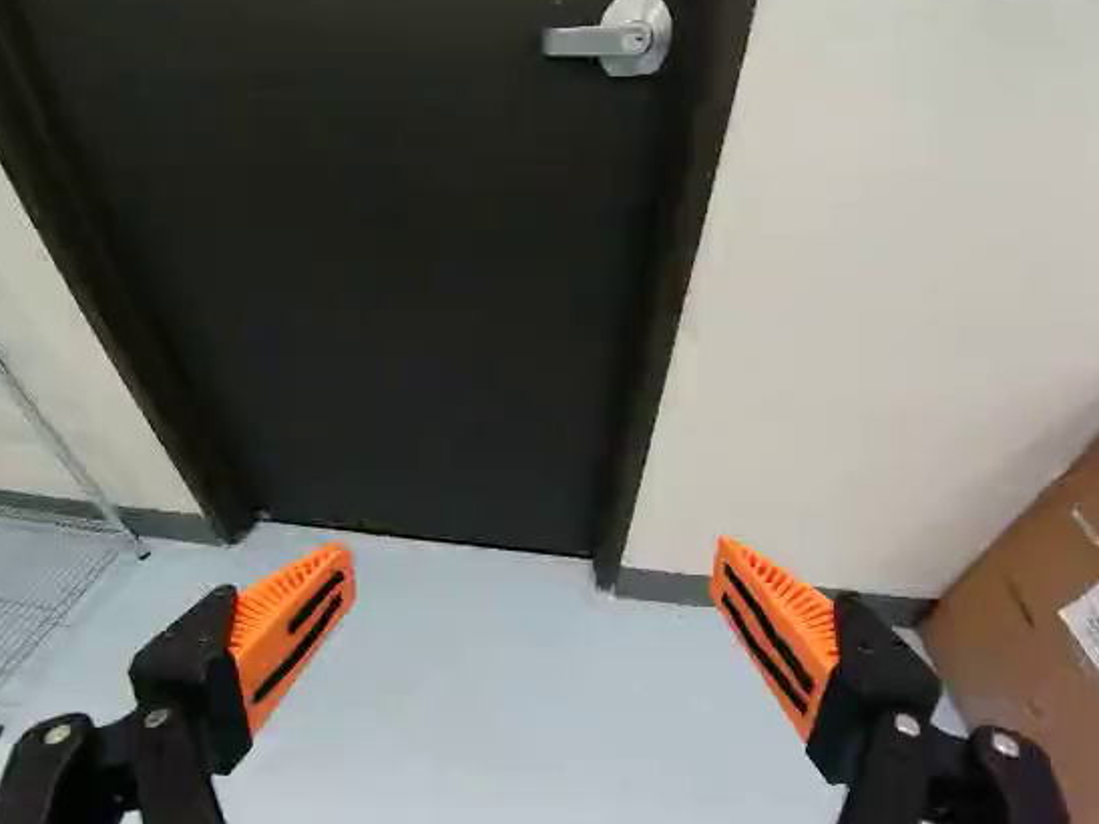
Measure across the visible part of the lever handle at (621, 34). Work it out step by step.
True size ≈ 14.7 cm
Edge pixels: (543, 34), (672, 34)
Size in the image = 672 - 543 = 129 px
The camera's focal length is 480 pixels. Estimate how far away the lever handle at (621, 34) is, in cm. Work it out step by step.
Distance from the camera = focal length * true size / size in the image = 480 * 14.7 / 129 = 54.7 cm
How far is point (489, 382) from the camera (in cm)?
88.5
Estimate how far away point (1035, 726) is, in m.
0.745
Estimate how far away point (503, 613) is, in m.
1.068
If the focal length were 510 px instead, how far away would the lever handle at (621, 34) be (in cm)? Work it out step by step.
Distance from the camera = focal length * true size / size in the image = 510 * 14.7 / 129 = 58.1 cm
